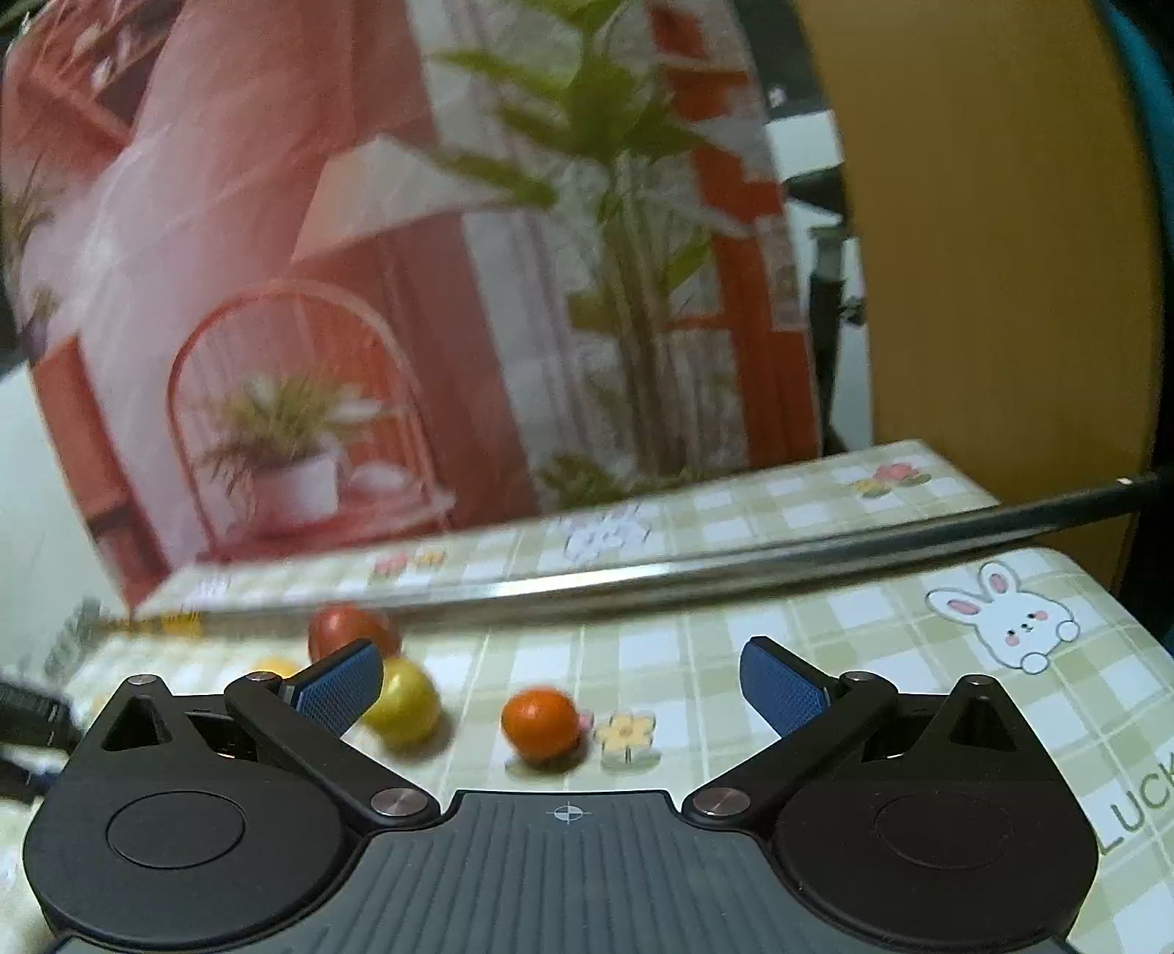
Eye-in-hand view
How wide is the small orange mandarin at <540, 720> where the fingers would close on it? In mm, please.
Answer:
37 mm
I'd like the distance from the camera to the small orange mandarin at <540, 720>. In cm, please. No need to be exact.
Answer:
Roughly 25 cm.
